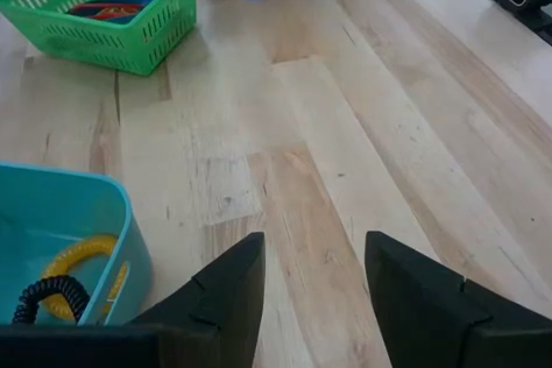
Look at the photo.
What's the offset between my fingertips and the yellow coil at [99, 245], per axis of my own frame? Left 117 mm / down 55 mm / forward 95 mm
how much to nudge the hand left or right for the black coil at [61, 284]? Left 123 mm
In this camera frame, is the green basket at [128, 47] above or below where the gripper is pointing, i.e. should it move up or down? Up
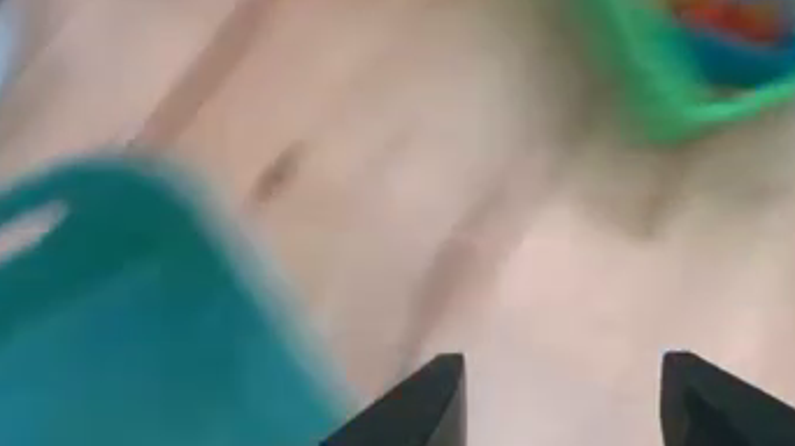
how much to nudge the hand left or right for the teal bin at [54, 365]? Left 144 mm
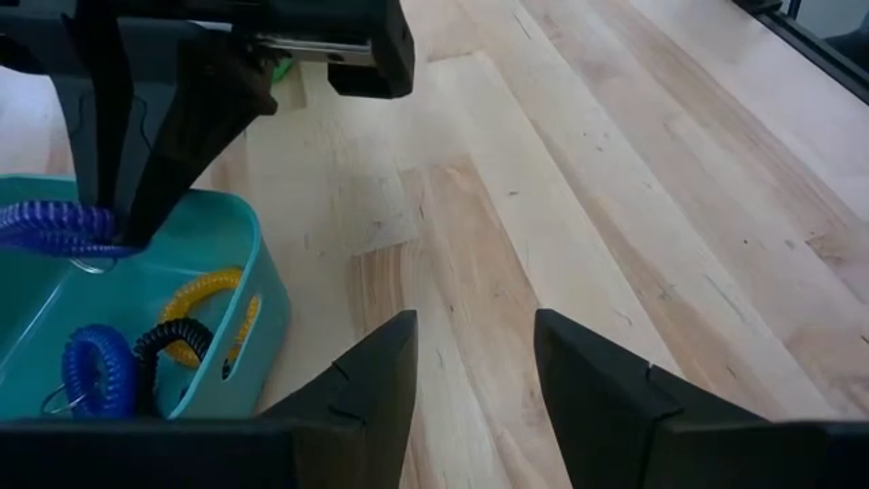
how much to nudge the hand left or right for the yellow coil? Left 118 mm
